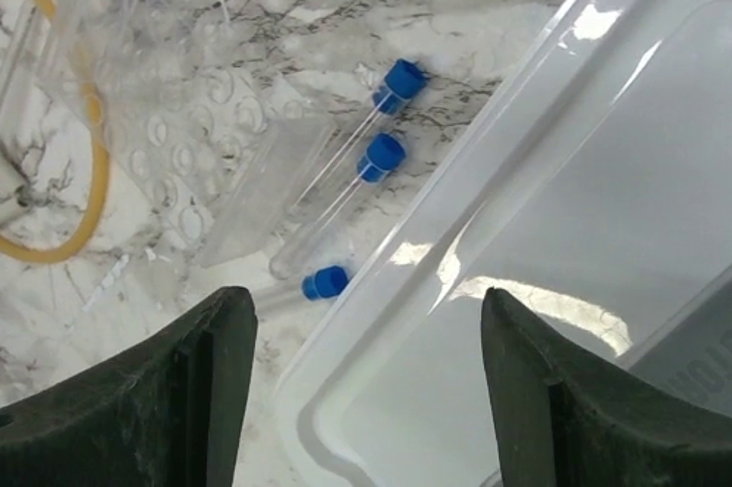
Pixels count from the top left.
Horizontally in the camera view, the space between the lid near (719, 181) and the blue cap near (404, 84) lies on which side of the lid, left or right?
left
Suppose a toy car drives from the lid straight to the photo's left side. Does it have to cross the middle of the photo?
yes
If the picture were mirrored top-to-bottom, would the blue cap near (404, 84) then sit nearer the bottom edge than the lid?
yes
